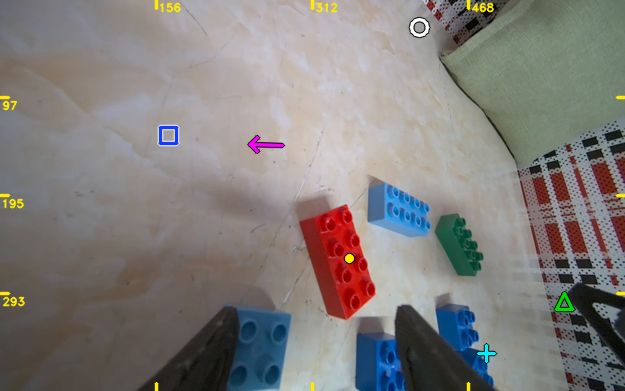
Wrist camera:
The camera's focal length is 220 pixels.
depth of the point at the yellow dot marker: 15.0 centimetres
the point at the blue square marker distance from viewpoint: 11.9 centimetres
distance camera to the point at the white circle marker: 37.4 centimetres
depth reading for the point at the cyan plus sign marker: 26.5 centimetres
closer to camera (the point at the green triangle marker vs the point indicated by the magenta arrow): the point indicated by the magenta arrow
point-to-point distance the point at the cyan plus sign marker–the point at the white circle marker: 46.0 centimetres
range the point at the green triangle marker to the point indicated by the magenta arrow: 74.9 centimetres
